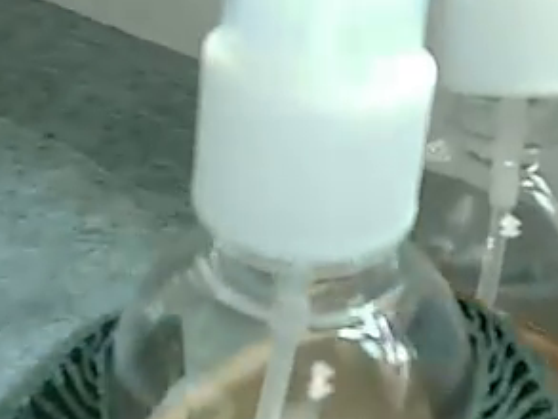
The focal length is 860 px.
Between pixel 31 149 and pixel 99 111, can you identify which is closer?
pixel 31 149

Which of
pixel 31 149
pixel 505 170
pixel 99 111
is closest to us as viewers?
pixel 505 170

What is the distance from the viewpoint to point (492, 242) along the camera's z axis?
0.419 feet

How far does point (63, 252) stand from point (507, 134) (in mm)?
171

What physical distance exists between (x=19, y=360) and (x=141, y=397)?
0.434 feet

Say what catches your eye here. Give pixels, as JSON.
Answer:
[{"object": "clear bottle", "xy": [301, 349]}]

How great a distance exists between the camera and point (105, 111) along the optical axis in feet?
1.088

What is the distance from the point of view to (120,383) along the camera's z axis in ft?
0.339

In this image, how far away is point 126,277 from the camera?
0.827 feet

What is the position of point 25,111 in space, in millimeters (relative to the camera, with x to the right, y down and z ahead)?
(-95, -37, 328)

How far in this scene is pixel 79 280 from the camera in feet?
0.818

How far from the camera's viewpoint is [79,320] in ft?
0.773

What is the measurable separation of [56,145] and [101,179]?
2.8 centimetres

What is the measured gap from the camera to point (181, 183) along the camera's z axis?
11.52 inches

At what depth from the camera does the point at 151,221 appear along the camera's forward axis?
0.274m

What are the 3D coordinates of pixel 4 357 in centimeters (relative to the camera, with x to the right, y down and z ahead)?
(-6.9, 3.7, 22.4)

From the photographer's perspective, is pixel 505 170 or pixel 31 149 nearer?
pixel 505 170
